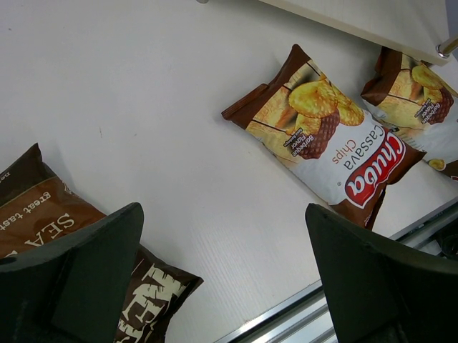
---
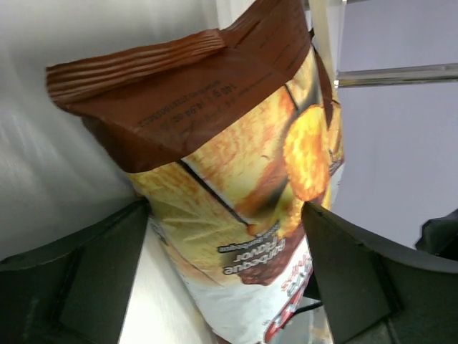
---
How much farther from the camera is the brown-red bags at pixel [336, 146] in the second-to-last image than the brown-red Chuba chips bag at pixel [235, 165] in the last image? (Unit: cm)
27.9 cm
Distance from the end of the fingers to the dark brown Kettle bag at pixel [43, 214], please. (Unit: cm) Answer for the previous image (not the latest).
~24.5 cm
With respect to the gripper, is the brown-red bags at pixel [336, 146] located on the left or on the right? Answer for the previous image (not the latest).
right
